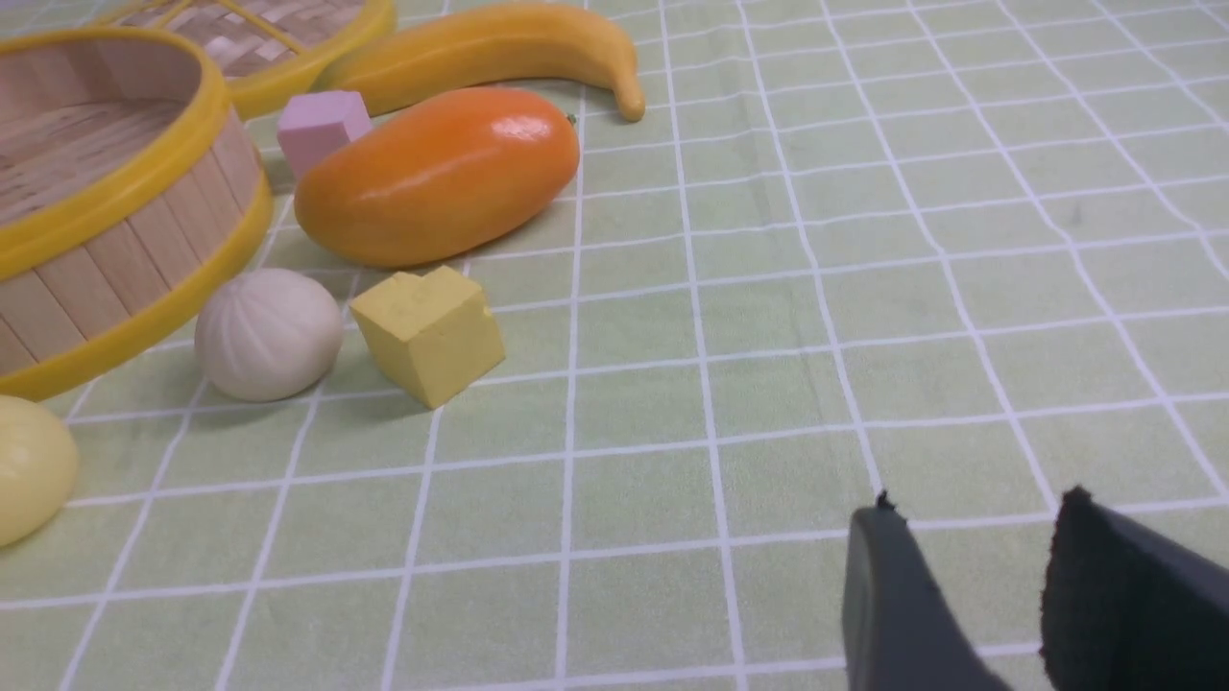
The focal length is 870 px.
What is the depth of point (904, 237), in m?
0.349
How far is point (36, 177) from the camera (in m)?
0.422
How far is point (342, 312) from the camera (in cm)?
35.8
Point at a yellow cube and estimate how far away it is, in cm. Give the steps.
Location: (424, 318)
Edge pixels: (402, 272), (461, 391)
Size in pixels = √((461 - 402)² + (391 - 272)²) = 133 px
True size ≈ 4.7 cm
Distance = focal length × true size / size in pixels = 870 × 4.7 / 133 = 30.7 cm
